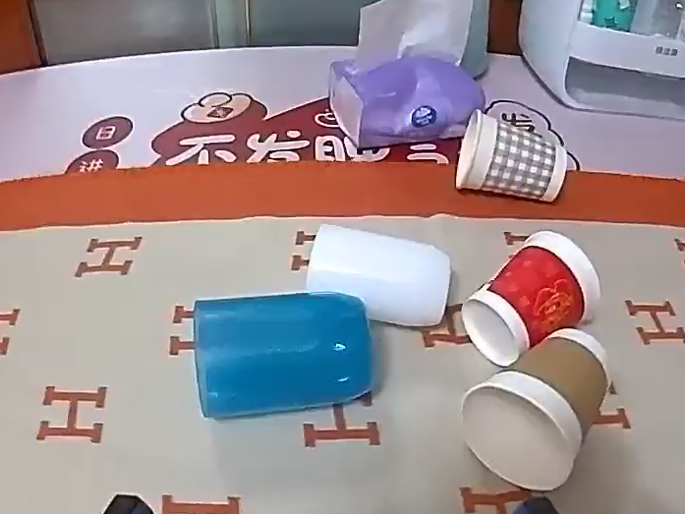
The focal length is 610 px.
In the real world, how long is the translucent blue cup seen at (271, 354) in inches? 4.2 inches
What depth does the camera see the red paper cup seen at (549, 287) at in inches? 15.2 inches
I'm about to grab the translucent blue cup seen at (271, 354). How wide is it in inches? 2.8 inches
